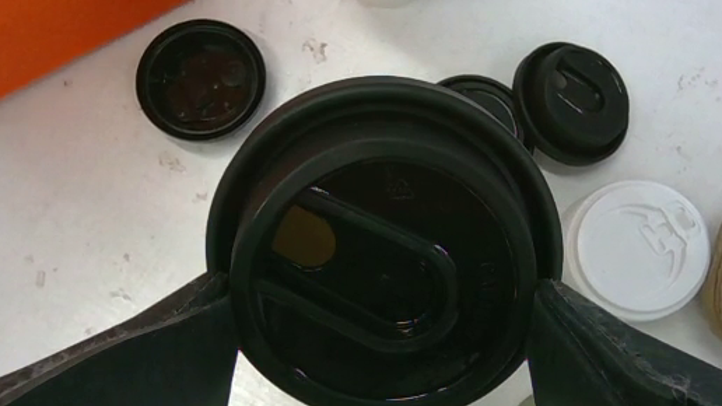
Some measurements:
[request] What's the grasp width for the black lid at 202,66? Use a full sentence.
[reply] From the image, the width of the black lid at 202,66 is estimated at 89 millimeters.
[request] Of the white lid at 638,240 and the black lid at 202,66, which lies nearer to the camera? Use a full sentence.
[reply] Between the black lid at 202,66 and the white lid at 638,240, the nearer to the camera turns out to be the white lid.
